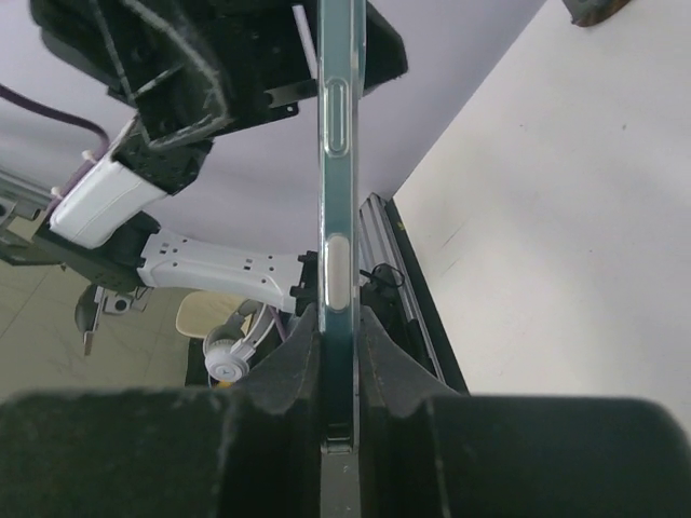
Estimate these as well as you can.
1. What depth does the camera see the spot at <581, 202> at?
Estimated at 40.0 cm.
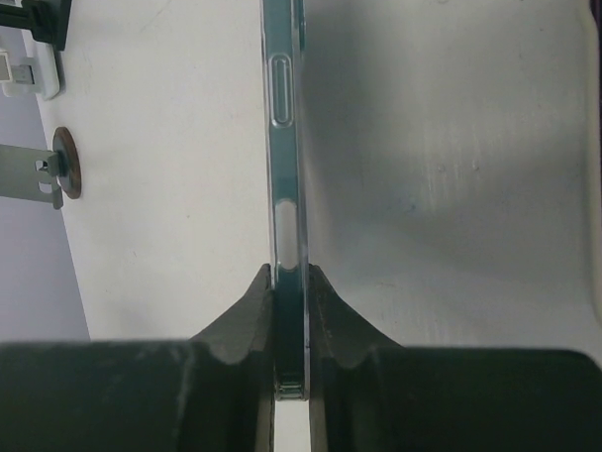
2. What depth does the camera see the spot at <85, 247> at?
Estimated at 52.3 cm.
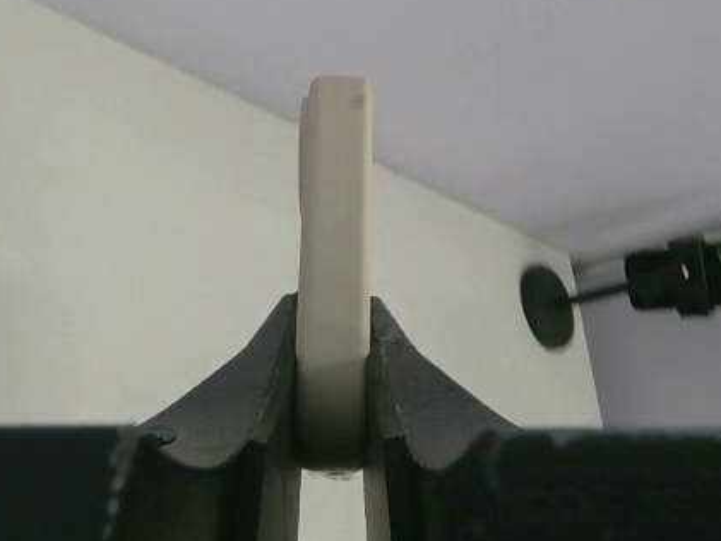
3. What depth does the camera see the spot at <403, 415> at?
Estimated at 8.2 cm.
